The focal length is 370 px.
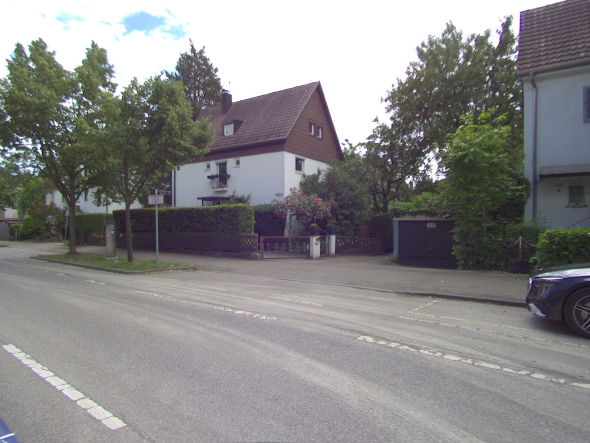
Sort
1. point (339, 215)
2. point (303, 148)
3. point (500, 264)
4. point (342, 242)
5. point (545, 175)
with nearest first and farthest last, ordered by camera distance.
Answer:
point (500, 264) < point (545, 175) < point (342, 242) < point (339, 215) < point (303, 148)

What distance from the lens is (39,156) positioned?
17.1 m

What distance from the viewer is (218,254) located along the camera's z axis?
16.4 meters

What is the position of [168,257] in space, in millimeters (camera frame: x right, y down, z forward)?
(-5868, 1618, 16728)

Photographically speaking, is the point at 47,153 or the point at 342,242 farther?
the point at 342,242

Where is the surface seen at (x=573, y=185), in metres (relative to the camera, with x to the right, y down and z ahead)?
(9.55, -1.20, 13.37)

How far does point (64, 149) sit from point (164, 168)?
5.62m

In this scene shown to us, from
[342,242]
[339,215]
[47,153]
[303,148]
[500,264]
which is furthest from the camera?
[303,148]

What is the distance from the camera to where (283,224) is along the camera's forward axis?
68.7 ft

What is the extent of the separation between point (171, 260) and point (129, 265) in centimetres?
250

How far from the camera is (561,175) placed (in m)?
13.4

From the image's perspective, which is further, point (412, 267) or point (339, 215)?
point (339, 215)

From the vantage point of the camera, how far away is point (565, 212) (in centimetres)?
1336

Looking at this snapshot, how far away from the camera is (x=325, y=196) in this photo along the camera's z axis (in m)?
20.9

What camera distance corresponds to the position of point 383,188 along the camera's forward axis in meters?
29.7

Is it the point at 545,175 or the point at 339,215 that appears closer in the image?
the point at 545,175

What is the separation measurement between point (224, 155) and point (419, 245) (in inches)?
543

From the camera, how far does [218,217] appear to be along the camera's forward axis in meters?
16.4

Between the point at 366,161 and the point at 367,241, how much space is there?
5.79 m

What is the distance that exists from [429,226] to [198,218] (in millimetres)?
10570

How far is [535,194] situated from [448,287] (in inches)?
292

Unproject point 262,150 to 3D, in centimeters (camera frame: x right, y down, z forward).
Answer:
(-203, -424, 2265)

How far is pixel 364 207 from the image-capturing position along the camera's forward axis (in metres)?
22.6
